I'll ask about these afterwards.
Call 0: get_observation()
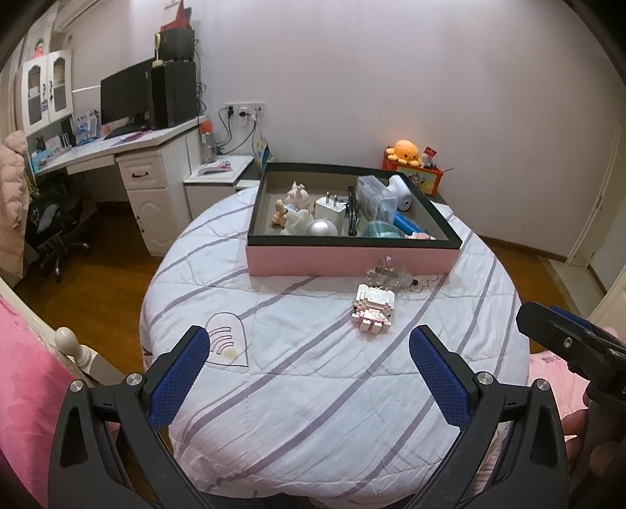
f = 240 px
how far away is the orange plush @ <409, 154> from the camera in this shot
It's about 1112 mm away.

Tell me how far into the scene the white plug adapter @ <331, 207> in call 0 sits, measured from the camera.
It's 318 mm away.

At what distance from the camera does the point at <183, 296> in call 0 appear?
Roughly 249 mm.

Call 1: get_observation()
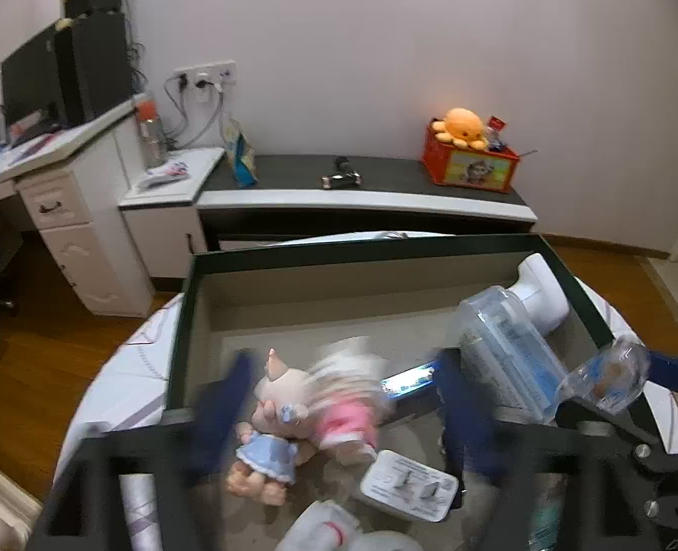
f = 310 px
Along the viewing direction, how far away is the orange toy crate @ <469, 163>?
The orange toy crate @ <469, 163> sits about 964 mm away.

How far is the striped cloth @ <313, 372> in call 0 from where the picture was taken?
200 mm from the camera.

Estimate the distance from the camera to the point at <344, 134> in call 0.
1272 mm.

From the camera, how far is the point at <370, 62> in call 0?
Close to 969 mm.

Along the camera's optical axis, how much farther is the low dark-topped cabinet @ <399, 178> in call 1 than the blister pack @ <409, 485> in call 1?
About 930 mm further away.

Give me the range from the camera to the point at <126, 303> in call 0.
Somewhere near 1013 mm.

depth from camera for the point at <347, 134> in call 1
1101 mm.

